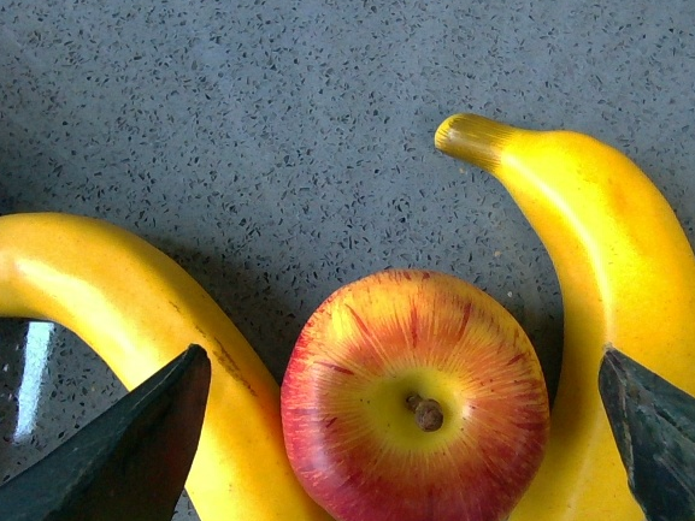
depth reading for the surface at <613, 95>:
20.0 centimetres.
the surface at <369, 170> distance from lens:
19.4 centimetres.
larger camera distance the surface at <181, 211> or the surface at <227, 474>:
The surface at <181, 211>.
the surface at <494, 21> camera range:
20.9 centimetres.
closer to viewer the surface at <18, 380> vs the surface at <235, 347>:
The surface at <235, 347>.
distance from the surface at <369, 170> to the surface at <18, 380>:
15.5 centimetres.
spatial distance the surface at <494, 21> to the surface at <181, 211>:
15.7 centimetres.
